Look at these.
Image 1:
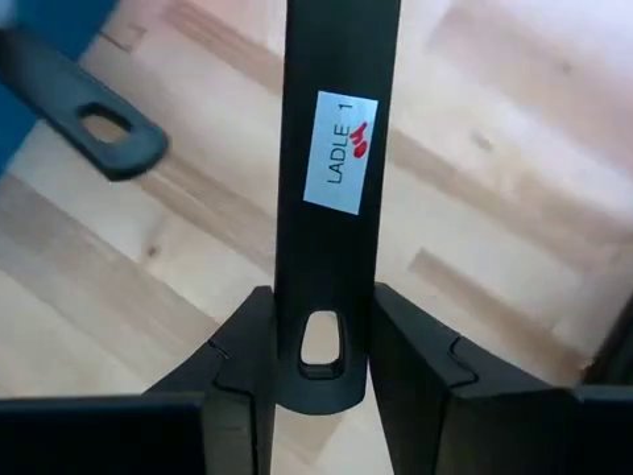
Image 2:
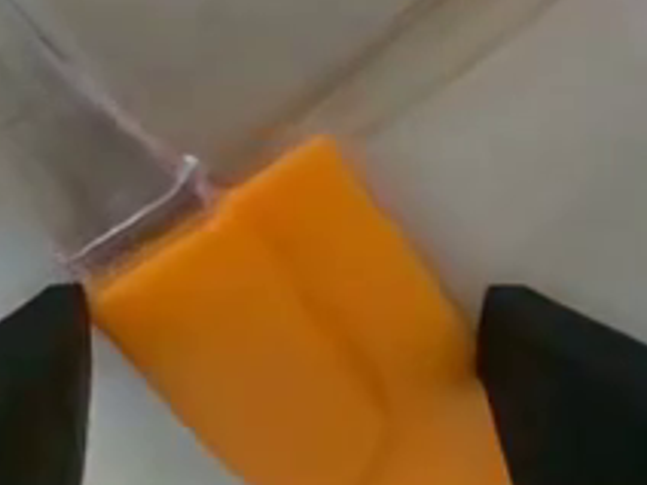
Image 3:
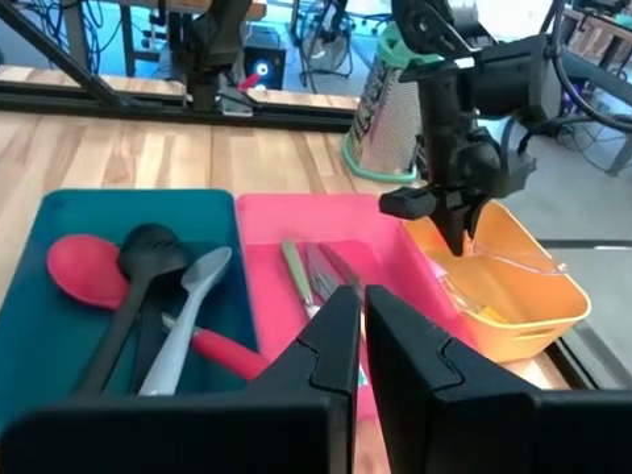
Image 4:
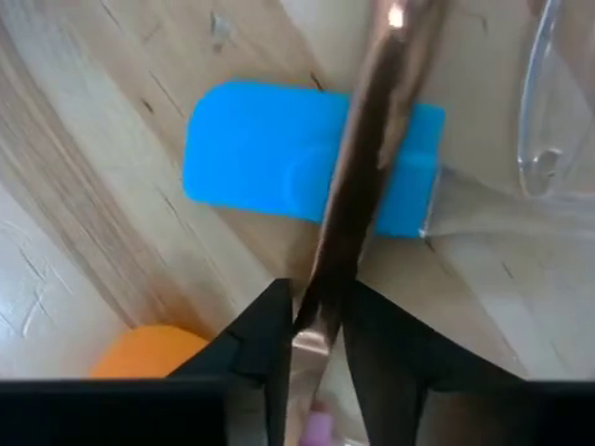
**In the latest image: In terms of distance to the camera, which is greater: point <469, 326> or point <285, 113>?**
point <469, 326>

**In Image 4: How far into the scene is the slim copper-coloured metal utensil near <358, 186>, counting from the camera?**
approx. 10 cm

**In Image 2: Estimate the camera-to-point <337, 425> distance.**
approx. 10 cm

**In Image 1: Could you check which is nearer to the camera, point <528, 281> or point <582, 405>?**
point <582, 405>

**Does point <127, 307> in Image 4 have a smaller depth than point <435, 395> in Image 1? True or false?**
false

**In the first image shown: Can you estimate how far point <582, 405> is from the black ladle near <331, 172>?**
approx. 6 cm

